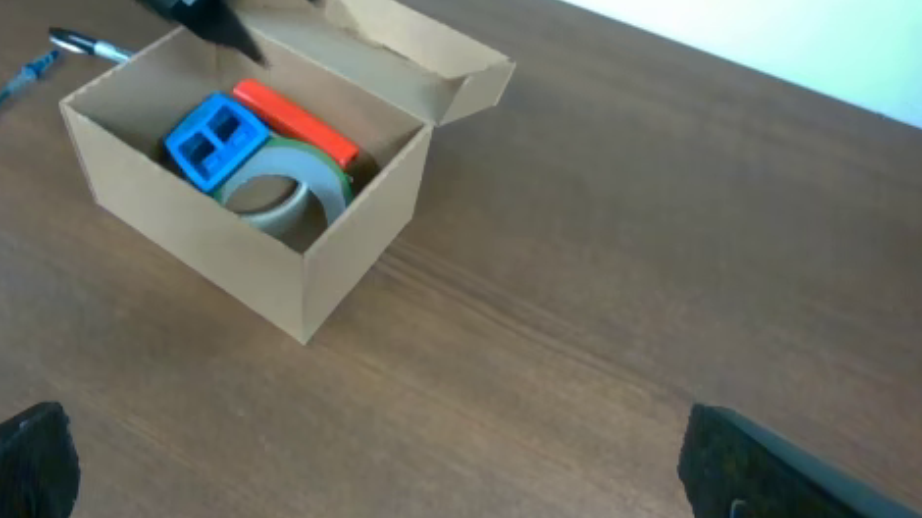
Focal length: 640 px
Along the camera's viewing axis, the blue block is 405 millimetres out.
The left/right displacement of the blue block relative to the tool tip is 108 millimetres left.
